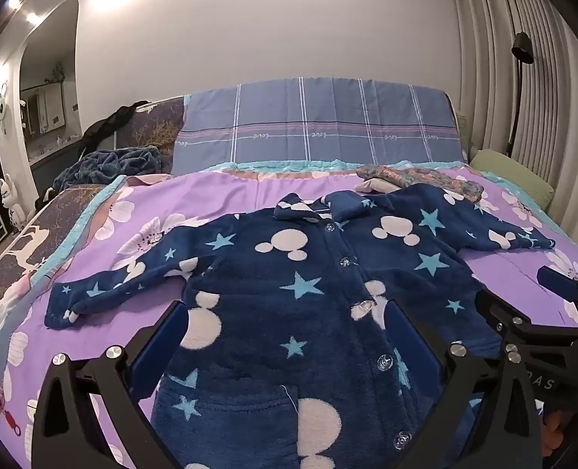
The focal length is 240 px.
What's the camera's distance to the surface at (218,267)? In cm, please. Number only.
32.0
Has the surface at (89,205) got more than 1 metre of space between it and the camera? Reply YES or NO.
NO
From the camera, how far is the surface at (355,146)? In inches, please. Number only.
38.2
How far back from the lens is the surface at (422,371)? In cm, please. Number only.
6.5
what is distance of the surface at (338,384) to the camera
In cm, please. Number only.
18.6
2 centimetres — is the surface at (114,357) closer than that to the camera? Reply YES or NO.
NO
